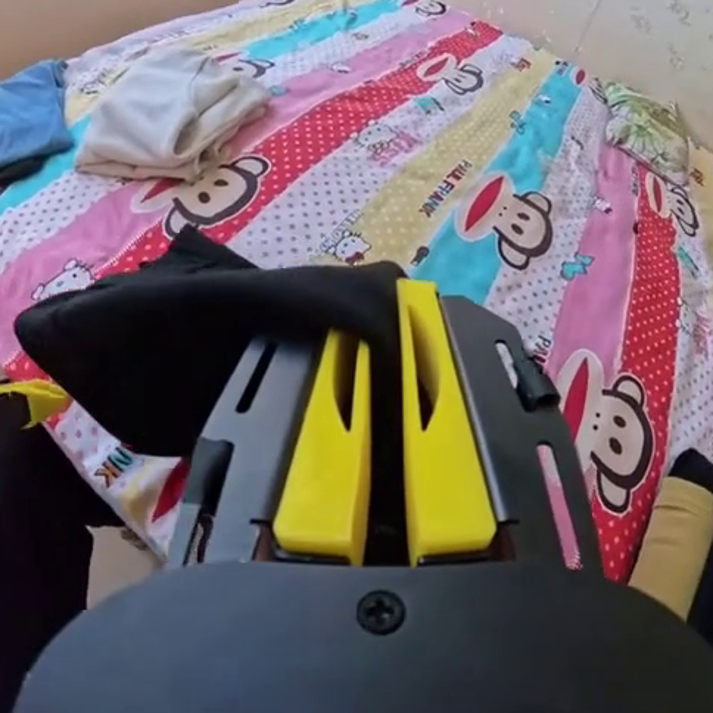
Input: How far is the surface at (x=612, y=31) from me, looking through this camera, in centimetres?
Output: ~97 centimetres
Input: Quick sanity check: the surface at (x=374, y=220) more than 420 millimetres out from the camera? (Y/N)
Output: Y
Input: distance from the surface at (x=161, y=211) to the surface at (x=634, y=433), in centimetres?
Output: ~78 centimetres
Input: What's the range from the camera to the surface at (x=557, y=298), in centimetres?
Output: ~62 centimetres
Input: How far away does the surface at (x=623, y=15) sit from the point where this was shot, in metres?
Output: ~0.91 metres
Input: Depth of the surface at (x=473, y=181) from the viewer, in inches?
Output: ~28 inches
